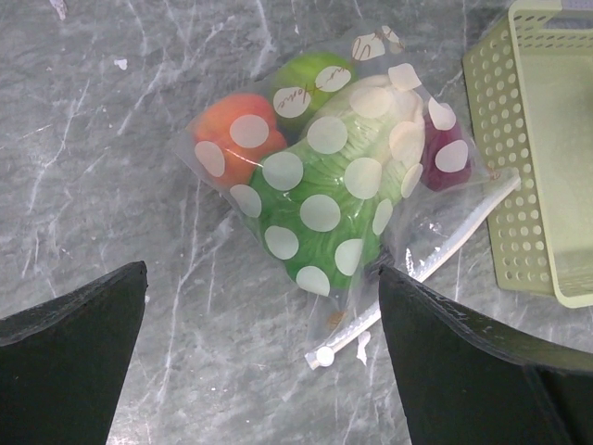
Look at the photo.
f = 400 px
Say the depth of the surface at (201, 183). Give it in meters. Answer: 0.380 m
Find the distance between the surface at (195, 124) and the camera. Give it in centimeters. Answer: 31.5 cm
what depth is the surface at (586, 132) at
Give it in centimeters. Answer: 50.5 cm
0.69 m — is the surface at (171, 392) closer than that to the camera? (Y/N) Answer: Y
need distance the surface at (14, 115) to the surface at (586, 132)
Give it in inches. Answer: 24.8 in
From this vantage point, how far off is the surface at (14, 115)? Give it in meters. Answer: 0.343 m
